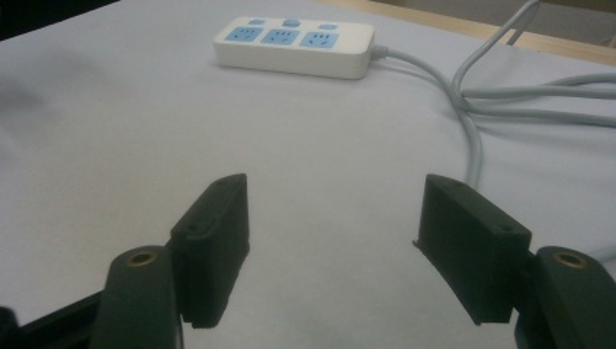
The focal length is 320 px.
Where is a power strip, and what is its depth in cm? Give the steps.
Position in the image: (298, 45)
Edge pixels: (214, 42), (369, 51)
Size in the image = √((369 - 214)² + (51 - 42)²) = 155 px
True size ≈ 16.3 cm
Depth = focal length · true size / size in the image = 320 · 16.3 / 155 = 33.7 cm
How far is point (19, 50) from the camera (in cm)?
41.1
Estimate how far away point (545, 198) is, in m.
0.212
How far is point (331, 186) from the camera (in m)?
0.229
